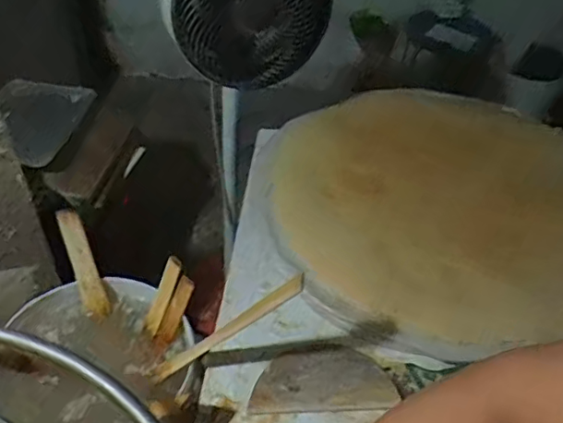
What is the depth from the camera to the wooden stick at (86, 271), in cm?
89.8
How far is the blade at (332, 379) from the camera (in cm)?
82.4
